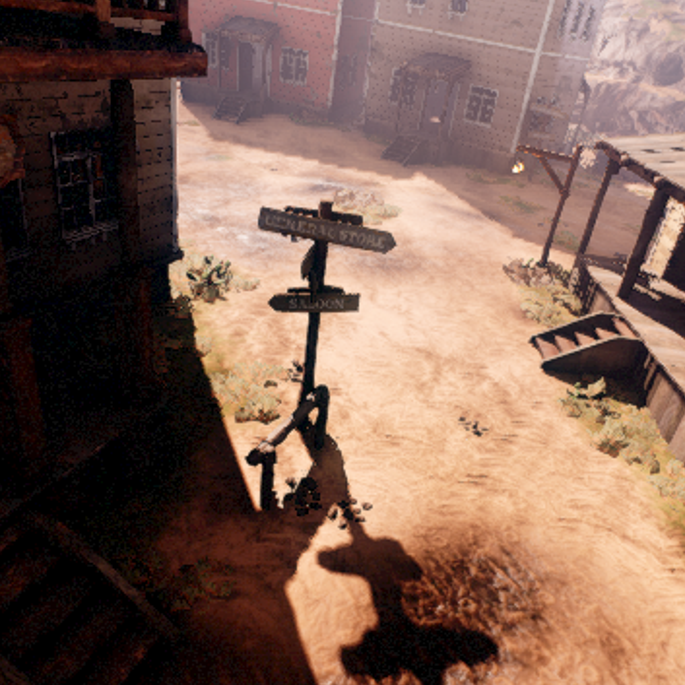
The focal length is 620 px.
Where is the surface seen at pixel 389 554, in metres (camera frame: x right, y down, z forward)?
(0.57, 2.56, 7.21)

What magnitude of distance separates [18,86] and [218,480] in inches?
216

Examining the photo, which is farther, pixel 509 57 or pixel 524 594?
pixel 509 57

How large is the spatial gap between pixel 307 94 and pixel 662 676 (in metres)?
31.3

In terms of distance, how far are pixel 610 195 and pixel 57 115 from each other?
1011 inches

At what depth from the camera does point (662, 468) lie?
9551 millimetres

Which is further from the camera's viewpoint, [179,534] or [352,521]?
[352,521]

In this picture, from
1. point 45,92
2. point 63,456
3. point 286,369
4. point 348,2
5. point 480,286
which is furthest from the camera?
point 348,2

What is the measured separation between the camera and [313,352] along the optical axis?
8.67 meters

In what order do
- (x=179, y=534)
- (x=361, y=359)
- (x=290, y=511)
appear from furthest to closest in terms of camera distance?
(x=361, y=359) → (x=290, y=511) → (x=179, y=534)

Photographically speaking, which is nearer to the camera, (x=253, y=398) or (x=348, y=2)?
(x=253, y=398)

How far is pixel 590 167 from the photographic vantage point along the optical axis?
3274 cm

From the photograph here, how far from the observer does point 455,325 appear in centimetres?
1352

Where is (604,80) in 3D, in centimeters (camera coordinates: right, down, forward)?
(1815, -1773, 4399)

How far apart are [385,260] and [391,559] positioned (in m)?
10.5

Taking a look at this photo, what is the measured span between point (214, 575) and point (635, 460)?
6.87 m

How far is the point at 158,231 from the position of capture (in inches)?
456

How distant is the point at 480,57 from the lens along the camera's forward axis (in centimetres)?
2813

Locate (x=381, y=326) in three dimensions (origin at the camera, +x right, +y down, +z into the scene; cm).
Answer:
(84, -26, 1293)

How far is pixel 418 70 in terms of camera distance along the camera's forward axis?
27743 millimetres

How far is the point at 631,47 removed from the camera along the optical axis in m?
46.6

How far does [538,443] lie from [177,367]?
5.98 m

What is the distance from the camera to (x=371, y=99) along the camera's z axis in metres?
31.6
